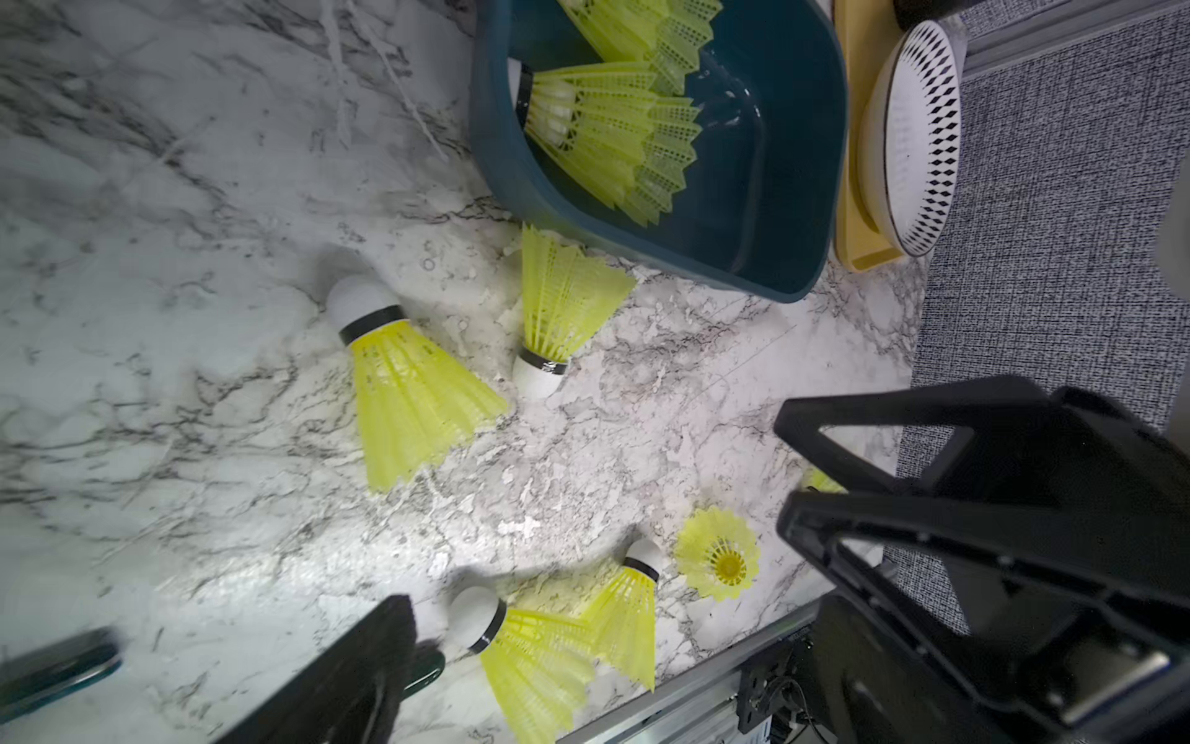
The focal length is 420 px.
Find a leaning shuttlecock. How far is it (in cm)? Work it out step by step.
Pixel: (560, 303)
Edge pixels: (512, 375), (582, 250)
Apparent size = √((582 - 512)² + (375 - 250)²) = 143 px
Physical size ≈ 7.1 cm
Depth = focal length · physical size / apparent size = 420 · 7.1 / 143 = 20.9 cm
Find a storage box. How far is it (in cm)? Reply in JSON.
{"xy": [791, 193], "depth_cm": 30.4}
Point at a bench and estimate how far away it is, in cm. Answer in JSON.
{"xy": [193, 258], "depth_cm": 14.9}
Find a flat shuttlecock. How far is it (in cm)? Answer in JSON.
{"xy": [419, 406], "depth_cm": 15.7}
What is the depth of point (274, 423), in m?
0.169
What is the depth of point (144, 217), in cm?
14.1
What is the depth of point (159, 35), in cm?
13.7
